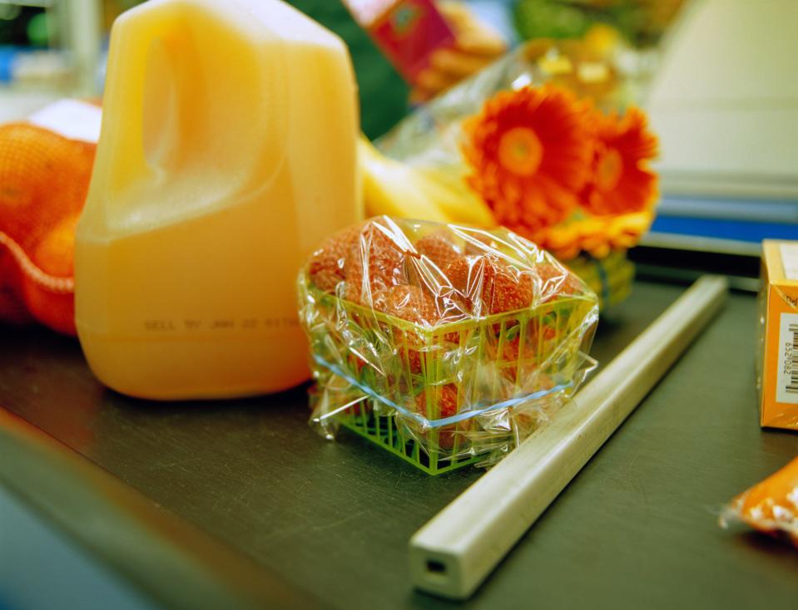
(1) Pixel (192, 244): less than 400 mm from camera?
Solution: No.
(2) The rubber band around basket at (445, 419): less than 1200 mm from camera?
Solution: Yes.
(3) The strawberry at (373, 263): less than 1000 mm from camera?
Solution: Yes.
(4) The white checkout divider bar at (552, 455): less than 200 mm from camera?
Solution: No.
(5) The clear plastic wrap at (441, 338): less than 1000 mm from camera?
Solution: Yes.
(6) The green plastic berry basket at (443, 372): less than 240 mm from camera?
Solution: No.
